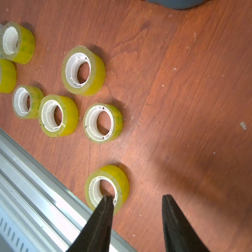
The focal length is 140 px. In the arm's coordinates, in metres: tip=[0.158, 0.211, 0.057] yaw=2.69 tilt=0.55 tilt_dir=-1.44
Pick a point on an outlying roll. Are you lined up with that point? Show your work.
Outlying roll: pixel (121, 181)
Where the gripper would land: (157, 178)
Gap right in the picture: about -0.035 m
Gap up in the picture: about -0.005 m
Picture right, in the arm's axes = (cos(yaw), sin(yaw)) = (cos(2.69), sin(2.69)) = (-0.900, 0.436)
Picture up, in the arm's axes = (-sin(yaw), cos(yaw)) = (-0.436, -0.900)
Move = gap right * picture right + gap up * picture up = -0.035 * (-0.900, 0.436) + (-0.005) * (-0.436, -0.900) = (0.034, -0.011) m
Goal = tip + move = (0.158, 0.211) + (0.034, -0.011) = (0.192, 0.200) m
Length of the move = sqrt(0.034^2 + (-0.011)^2) = 0.036 m
Lined up (within 0.02 m)? 0.036 >= 0.02, so no
